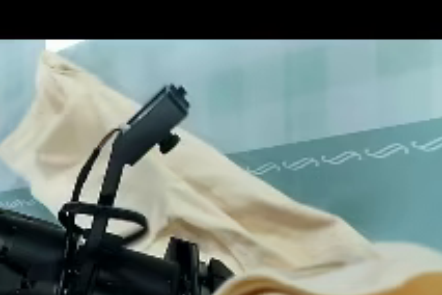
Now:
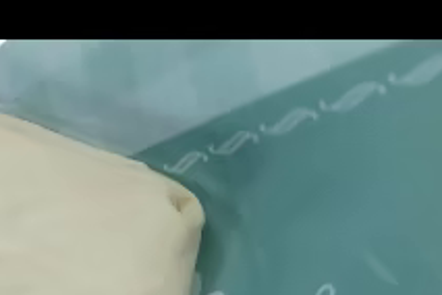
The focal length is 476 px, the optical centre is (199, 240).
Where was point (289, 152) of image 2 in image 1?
[329, 173]
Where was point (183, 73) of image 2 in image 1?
[269, 105]
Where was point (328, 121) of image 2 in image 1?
[359, 159]
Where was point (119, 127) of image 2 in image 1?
[211, 129]
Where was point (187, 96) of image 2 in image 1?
[268, 120]
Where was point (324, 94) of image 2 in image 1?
[361, 142]
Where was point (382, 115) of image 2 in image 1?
[394, 163]
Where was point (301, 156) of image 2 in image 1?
[336, 177]
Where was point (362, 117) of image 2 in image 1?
[381, 162]
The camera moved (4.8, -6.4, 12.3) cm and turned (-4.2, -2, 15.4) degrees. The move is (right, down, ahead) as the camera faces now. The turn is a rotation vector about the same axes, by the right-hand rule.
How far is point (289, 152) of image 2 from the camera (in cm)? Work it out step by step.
In image 1: (329, 173)
Lens distortion: small
Corrected for the turn = (329, 173) rotated by (4.2, 2, -15.4) degrees = (321, 101)
Shift in y = 101 - 152 = -51 px
Pixels from centre = 101 - 240 = -139 px
Depth = (focal length · move down - pixels from centre · move ahead) / shift = (476 · (-6.4) - (-139) · 12.3) / (-51) = (-3046.4 - (-1709.7)) / (-51) = -1336.7 / (-51) = 26.2 cm
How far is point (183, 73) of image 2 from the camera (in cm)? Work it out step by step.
In image 1: (269, 105)
Lens distortion: small
Corrected for the turn = (269, 105) rotated by (4.2, 2, -15.4) degrees = (243, 50)
Shift in x = 243 - 183 = 60 px
Pixels from centre = 243 - 199 = 44 px
Depth = (focal length · move right - pixels from centre · move ahead) / shift = (476 · 4.8 - 44 · 12.3) / 60 = (2284.8 - 541.2) / 60 = 1743.6 / 60 = 29.1 cm
